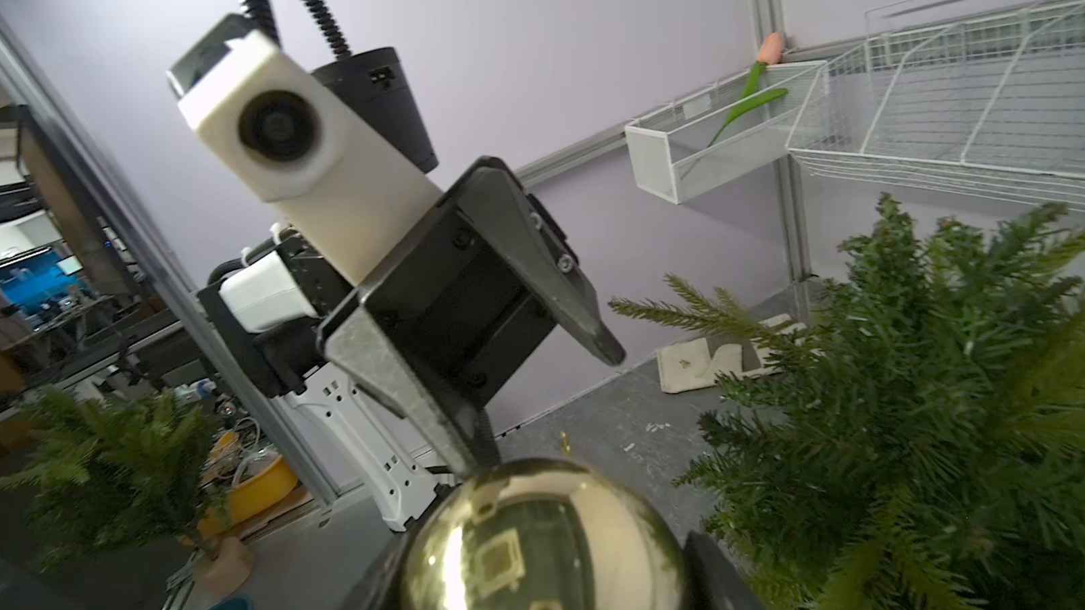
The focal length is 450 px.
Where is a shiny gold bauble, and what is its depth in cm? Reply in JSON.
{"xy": [545, 601], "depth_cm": 6.7}
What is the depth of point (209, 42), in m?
0.109
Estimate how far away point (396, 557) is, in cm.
8.3
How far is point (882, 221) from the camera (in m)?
0.220
